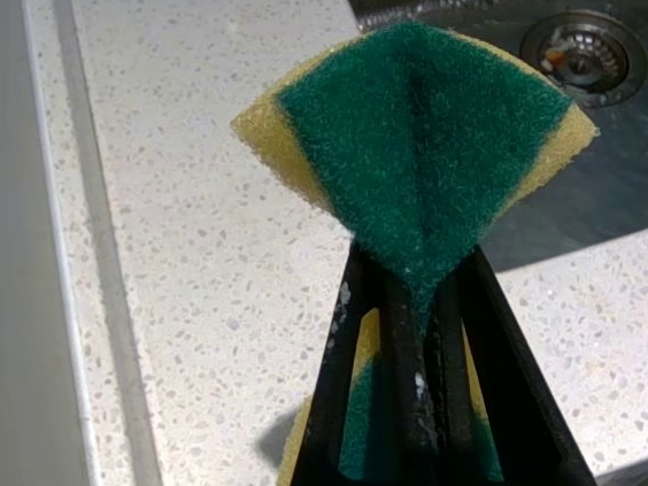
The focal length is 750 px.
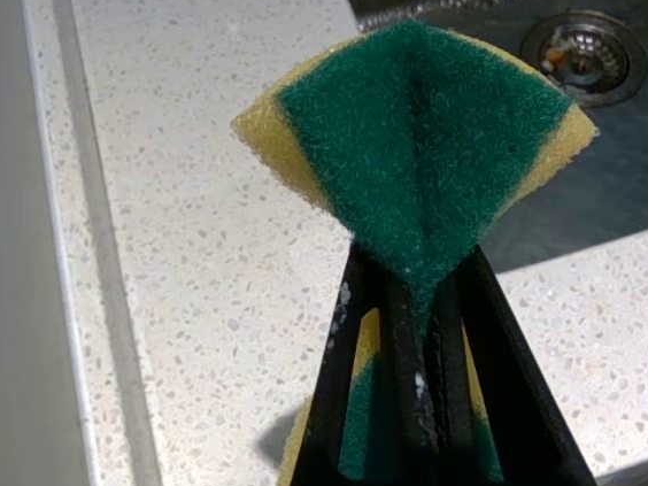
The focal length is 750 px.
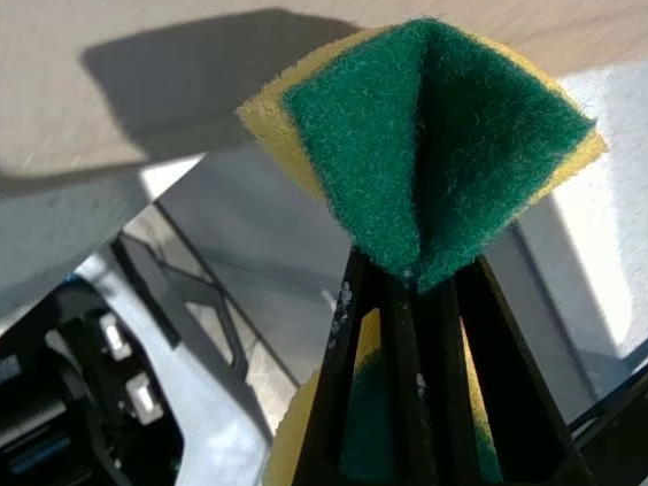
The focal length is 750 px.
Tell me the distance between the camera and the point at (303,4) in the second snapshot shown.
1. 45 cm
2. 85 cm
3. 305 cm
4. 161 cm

1.

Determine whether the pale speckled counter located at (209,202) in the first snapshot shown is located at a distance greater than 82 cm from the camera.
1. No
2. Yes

1.

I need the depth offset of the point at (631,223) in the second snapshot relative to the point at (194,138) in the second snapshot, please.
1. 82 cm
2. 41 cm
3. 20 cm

3.

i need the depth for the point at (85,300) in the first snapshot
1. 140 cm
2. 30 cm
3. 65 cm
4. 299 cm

2.

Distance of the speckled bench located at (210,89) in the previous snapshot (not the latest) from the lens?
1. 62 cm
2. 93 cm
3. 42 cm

3.

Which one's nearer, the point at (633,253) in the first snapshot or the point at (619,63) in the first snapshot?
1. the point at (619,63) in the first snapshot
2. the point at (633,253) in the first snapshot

2.

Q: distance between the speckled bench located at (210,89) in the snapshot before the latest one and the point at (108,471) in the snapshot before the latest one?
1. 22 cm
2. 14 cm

1.

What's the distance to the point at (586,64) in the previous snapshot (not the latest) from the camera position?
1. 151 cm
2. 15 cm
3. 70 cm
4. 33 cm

3.

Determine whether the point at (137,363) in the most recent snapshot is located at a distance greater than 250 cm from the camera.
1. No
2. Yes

1.

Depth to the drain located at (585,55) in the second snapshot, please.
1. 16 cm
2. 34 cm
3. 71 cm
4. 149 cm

3.

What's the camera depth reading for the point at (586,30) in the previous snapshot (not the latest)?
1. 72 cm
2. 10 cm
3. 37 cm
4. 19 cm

1.

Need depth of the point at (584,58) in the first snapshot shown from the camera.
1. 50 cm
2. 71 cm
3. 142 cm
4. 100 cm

2.

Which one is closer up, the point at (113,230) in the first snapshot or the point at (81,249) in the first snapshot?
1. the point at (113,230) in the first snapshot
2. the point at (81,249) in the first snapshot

2.

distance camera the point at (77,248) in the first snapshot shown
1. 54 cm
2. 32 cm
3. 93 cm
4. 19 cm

2.

